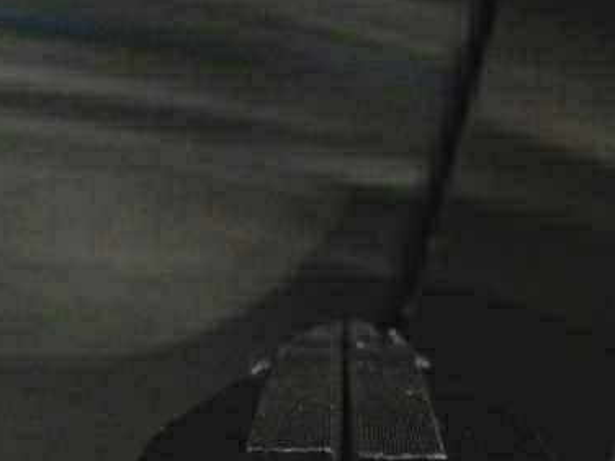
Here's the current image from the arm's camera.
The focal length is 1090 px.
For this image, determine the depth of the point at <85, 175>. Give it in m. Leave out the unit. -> 0.225
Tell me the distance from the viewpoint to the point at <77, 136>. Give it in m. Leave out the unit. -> 0.221
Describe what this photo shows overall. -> The photo is dark and blurry, with a ridged, two-part gripper coming up from the bottom edge. A thin dark strip runs from near its tip up to the top of the picture. Behind it are smeared grey and black areas, with a paler rounded patch on the left, and it's hard to tell what they are.
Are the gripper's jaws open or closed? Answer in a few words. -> Closed, or very nearly so
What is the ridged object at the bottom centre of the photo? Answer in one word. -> Gripper
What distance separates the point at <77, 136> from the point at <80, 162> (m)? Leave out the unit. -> 0.006
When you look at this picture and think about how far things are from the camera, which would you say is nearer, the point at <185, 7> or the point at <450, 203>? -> point at <185, 7>
